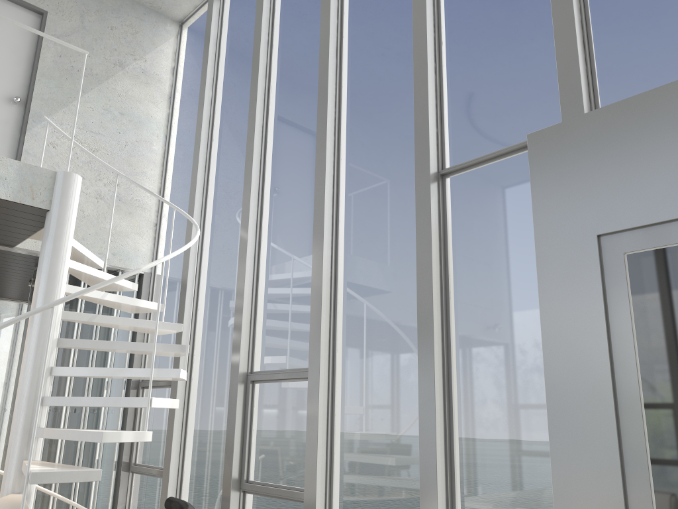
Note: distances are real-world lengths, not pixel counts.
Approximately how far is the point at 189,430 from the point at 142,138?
3112mm

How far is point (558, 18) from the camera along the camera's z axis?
9.76 ft

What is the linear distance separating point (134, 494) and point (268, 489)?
209cm

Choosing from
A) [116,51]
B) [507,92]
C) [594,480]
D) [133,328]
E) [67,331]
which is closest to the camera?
[594,480]

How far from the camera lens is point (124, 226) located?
19.4ft

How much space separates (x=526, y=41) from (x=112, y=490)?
506cm

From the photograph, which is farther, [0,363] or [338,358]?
[0,363]

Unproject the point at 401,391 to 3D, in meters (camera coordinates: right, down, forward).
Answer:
(0.36, 0.79, 3.37)

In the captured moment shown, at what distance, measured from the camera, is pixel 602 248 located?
259 cm

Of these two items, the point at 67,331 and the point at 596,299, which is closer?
the point at 596,299

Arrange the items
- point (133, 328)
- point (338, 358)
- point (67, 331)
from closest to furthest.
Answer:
1. point (338, 358)
2. point (133, 328)
3. point (67, 331)

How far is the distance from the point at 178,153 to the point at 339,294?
10.4ft

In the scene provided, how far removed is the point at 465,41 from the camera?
356cm

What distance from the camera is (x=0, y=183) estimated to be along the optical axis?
159 inches

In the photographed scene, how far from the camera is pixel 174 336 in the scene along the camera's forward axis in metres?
5.47

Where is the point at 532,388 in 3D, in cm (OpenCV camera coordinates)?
(92, 64, 280)

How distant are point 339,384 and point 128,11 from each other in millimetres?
4946

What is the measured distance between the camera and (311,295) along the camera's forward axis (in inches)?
156

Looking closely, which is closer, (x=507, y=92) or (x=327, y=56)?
(x=507, y=92)

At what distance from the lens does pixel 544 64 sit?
3.11 meters

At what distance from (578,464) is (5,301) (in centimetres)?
732

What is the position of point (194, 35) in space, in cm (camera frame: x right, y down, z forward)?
(-160, -243, 653)

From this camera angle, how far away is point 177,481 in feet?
15.9
